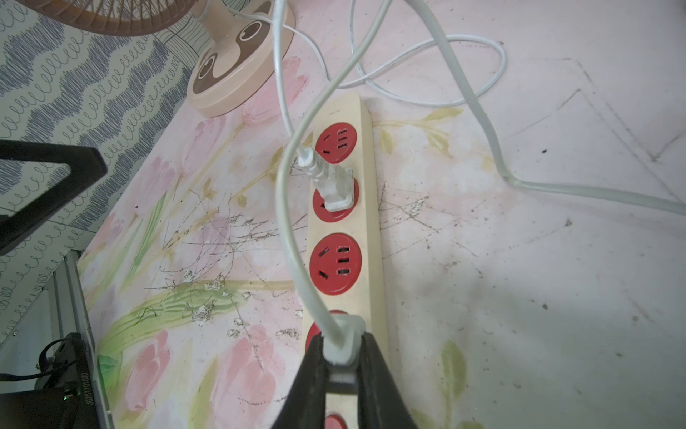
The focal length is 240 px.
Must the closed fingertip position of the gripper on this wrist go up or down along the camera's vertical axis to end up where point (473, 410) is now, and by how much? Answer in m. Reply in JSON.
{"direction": "down", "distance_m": 0.044}

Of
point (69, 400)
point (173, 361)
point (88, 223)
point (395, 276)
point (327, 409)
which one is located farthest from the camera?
point (88, 223)

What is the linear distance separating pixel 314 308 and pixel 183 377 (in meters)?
0.220

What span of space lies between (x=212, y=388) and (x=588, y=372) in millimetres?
244

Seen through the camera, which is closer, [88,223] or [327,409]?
[327,409]

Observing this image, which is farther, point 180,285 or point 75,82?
point 75,82

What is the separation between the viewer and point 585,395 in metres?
0.107

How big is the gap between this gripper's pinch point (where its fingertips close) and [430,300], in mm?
77

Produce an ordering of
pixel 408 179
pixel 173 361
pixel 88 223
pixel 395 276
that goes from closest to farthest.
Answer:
1. pixel 395 276
2. pixel 408 179
3. pixel 173 361
4. pixel 88 223

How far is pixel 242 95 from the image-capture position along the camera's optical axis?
0.342 m

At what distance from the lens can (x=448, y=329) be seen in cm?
13.8

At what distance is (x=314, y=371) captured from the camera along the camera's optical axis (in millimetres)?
74

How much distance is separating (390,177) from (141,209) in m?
0.397

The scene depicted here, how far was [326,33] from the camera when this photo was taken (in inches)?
12.49

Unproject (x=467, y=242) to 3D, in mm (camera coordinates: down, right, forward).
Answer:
(20, 80, 151)

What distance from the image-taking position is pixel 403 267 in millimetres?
163

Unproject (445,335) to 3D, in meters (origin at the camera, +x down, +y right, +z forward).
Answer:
(0.068, 0.061, 0.138)

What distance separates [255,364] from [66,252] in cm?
51.3

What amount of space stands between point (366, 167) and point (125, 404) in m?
0.313

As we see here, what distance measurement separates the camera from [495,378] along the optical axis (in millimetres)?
122

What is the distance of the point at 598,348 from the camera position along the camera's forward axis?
0.361ft

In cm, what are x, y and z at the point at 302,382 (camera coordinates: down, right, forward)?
(4.7, -1.1, 7.0)

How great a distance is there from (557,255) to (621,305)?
29 millimetres

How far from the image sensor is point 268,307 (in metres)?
0.201

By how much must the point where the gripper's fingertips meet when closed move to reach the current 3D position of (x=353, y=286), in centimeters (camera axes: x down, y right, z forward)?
(-0.8, 0.8, 4.8)

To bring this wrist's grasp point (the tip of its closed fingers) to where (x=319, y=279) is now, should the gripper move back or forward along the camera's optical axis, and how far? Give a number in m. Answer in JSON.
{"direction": "forward", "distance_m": 0.058}
